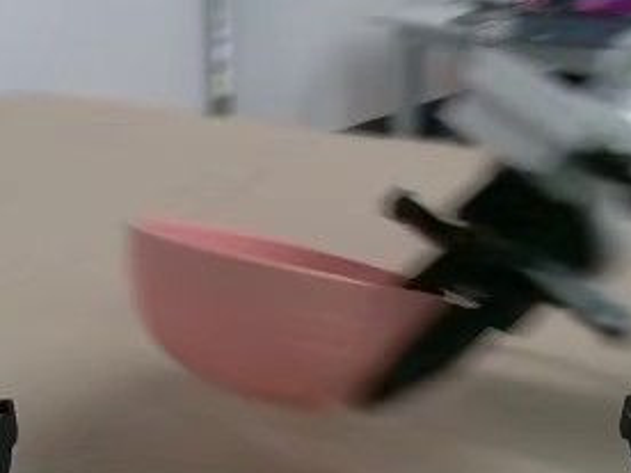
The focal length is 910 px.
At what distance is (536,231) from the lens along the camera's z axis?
13.31 inches

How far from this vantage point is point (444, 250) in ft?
1.145

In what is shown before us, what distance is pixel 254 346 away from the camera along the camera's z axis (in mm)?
329

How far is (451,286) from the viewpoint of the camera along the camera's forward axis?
13.54 inches

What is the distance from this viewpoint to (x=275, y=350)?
329mm

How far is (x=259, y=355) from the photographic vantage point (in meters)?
0.331

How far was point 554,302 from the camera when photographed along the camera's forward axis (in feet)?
1.127

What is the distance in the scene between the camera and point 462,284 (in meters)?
0.343

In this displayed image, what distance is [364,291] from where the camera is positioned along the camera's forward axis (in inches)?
12.59
